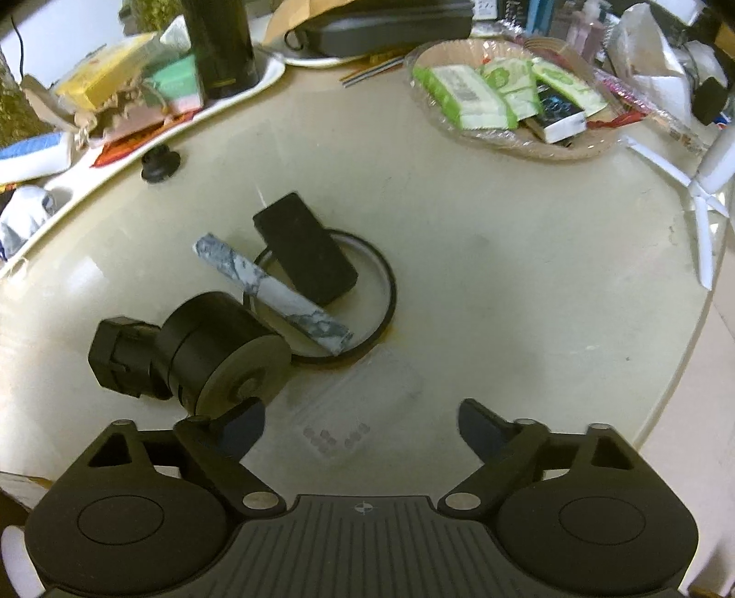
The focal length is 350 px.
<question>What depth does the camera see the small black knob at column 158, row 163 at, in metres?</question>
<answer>Close to 0.24m.</answer>
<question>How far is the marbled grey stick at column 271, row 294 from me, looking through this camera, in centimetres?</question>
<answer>Maybe 18cm.</answer>
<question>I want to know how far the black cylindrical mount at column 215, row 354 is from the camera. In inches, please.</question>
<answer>Roughly 5in.</answer>
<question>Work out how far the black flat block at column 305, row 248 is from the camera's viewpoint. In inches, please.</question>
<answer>Roughly 7in.</answer>
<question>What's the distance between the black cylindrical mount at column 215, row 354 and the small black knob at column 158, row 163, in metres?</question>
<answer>~0.23m</answer>
